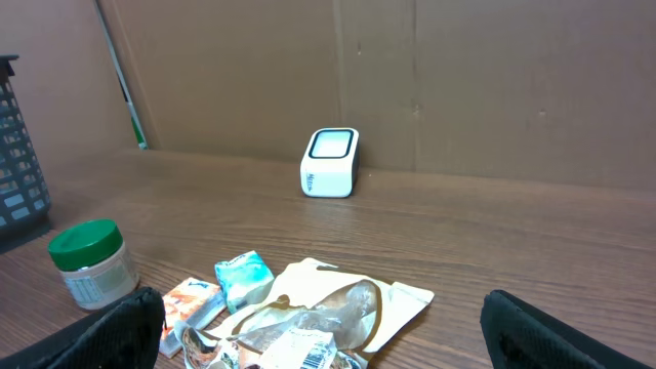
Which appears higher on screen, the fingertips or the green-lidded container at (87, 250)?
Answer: the green-lidded container at (87, 250)
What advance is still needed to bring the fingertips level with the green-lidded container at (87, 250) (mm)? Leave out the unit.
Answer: 212
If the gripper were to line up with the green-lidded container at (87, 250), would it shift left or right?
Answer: left
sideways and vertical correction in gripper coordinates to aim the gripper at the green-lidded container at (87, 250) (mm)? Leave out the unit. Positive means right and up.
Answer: (-251, -138)
